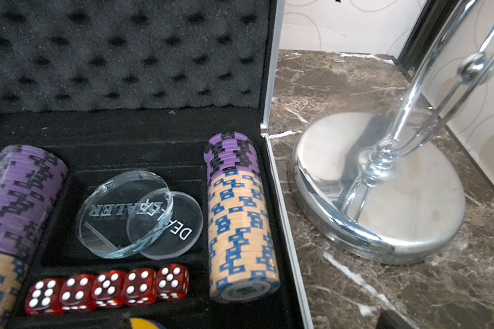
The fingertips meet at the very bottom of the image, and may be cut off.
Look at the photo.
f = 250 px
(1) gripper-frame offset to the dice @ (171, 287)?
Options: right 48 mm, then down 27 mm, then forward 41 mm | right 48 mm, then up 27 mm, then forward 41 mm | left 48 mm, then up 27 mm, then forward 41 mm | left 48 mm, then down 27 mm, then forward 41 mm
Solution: left 48 mm, then down 27 mm, then forward 41 mm
